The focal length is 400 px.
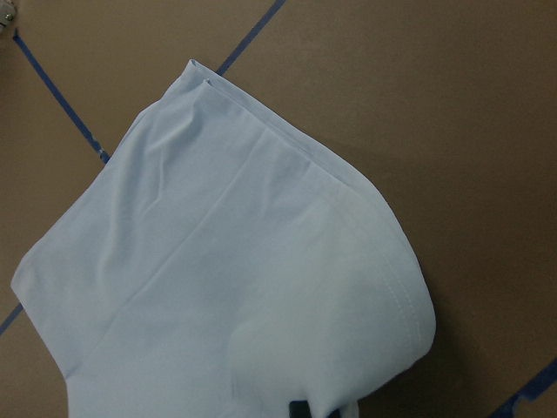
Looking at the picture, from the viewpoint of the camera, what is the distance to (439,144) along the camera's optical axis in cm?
33.5

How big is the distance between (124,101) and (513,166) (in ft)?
1.367

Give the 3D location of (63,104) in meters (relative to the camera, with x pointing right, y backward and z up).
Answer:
(-0.283, -0.526, 0.134)

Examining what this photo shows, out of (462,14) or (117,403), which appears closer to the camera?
(462,14)

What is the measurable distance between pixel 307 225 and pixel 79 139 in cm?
33.7

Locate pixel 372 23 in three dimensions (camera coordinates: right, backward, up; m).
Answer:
(0.088, -0.380, 0.174)

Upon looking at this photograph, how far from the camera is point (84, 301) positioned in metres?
0.422

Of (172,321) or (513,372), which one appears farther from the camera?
(172,321)

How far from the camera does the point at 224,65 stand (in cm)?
43.6

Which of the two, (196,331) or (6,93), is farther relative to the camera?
(6,93)

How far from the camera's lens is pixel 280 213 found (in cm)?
34.6

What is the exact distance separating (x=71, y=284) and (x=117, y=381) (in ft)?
0.402

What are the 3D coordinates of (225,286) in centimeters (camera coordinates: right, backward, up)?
(-4.7, -35.3, -6.9)

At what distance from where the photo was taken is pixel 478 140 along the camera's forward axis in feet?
1.064

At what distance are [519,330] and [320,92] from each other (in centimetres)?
25.8

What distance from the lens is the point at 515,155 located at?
0.312 m

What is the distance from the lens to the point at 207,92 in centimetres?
43.0

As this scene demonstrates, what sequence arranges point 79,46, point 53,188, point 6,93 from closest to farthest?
point 53,188 → point 79,46 → point 6,93

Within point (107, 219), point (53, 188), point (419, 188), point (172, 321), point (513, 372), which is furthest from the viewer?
point (53, 188)

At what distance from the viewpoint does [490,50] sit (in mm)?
334

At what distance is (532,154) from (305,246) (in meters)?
0.187

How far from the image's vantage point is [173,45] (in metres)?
0.471

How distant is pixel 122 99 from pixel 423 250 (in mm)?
383
